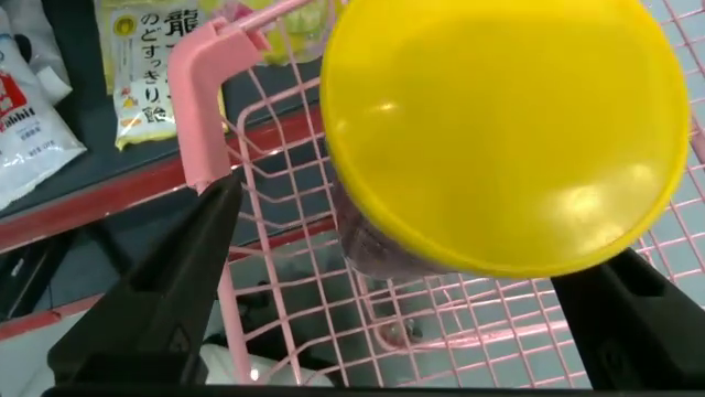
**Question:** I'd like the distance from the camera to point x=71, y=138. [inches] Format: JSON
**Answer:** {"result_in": 16.8}

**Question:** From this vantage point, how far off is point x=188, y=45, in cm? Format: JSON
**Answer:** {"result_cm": 18.2}

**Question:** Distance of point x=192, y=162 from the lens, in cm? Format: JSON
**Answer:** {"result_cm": 17.2}

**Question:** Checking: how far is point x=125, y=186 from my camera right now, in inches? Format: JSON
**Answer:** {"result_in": 17.3}

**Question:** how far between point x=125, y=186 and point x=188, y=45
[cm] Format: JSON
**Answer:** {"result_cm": 32.8}

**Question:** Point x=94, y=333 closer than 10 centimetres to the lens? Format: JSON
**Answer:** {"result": true}

